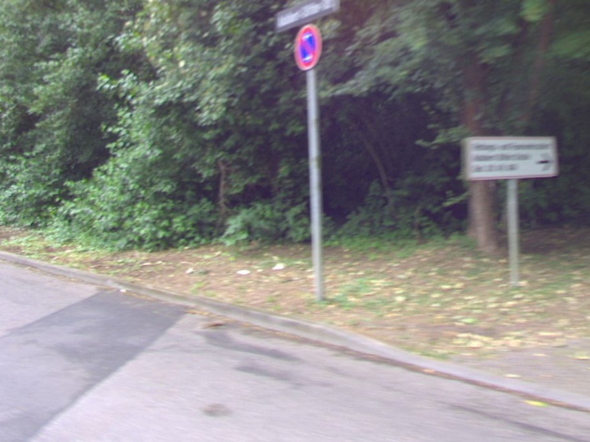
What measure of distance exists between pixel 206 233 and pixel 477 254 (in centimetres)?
481

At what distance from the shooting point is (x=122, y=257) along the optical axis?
10.6m

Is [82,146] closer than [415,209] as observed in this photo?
No

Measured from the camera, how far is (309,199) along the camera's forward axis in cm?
1110

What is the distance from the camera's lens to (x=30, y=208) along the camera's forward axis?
14531mm

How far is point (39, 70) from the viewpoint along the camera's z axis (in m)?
14.4

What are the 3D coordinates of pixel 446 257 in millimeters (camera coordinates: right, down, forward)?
(1808, 418, 8144)

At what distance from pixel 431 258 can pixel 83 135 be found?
336 inches

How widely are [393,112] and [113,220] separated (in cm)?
503

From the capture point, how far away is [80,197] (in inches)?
572

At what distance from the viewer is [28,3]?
14.2 meters

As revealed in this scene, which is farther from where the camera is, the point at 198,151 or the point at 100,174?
the point at 100,174

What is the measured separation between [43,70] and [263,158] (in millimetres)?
6487

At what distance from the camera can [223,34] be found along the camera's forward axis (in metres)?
9.76

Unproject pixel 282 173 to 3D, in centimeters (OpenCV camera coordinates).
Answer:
(-18, -73, 1072)

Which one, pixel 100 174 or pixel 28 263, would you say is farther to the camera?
pixel 100 174

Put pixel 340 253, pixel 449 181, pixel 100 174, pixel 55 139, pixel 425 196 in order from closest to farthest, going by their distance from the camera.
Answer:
1. pixel 340 253
2. pixel 449 181
3. pixel 425 196
4. pixel 100 174
5. pixel 55 139

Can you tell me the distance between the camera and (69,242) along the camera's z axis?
12640 mm

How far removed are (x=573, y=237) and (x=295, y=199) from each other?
423cm

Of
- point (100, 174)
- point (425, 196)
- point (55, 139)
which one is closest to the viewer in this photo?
point (425, 196)

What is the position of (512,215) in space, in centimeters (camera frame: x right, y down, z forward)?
(261, -6, 808)

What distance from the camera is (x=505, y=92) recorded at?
8.50 meters

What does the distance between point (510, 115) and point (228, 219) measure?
5032 millimetres
